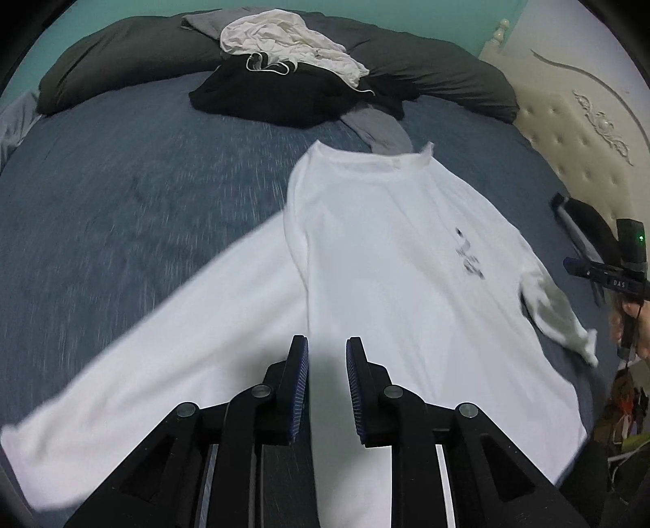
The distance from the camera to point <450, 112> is 58.8 centimeters.
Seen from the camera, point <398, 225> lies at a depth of 28.8 centimeters.
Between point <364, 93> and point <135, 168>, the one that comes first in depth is point <135, 168>.
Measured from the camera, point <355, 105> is 40.8 centimeters away.
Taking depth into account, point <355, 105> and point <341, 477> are 56.2 centimeters apart.
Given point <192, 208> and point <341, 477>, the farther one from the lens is point <192, 208>.
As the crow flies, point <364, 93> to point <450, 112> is 41.7 centimeters.
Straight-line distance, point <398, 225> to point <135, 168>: 35.6 centimeters.
